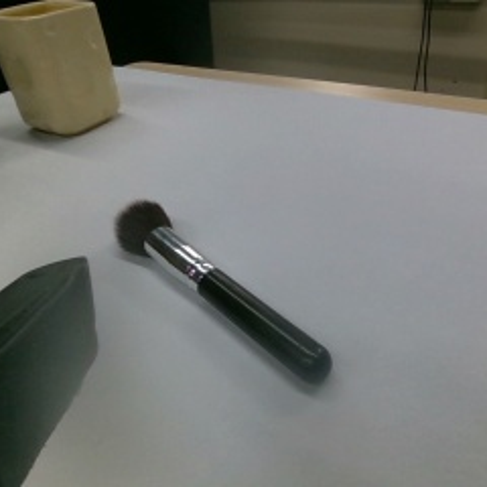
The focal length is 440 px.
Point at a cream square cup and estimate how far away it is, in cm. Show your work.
Position in the image: (45, 35)
Edge pixels: (6, 80), (105, 52)
Apparent span = √((105 - 6)² + (80 - 52)²) = 103 px
True span ≈ 9.7 cm
Depth = focal length × true span / apparent span = 440 × 9.7 / 103 = 41.4 cm
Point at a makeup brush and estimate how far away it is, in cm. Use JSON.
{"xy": [147, 236], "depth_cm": 25.5}
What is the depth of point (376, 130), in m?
0.389
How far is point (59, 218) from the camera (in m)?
0.310
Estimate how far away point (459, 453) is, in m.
0.159
